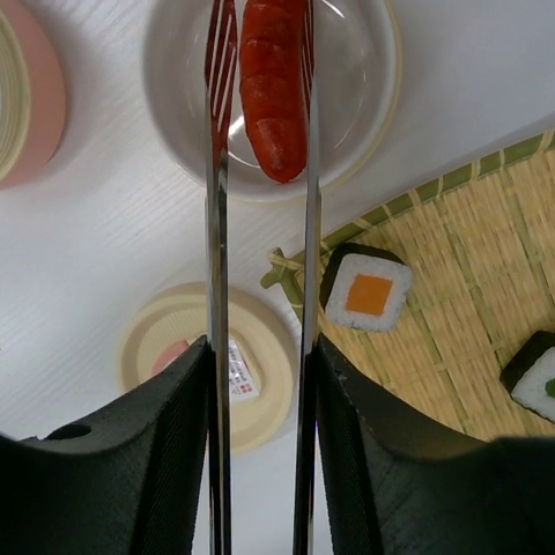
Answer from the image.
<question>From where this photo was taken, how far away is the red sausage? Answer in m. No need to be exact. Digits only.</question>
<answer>0.20</answer>
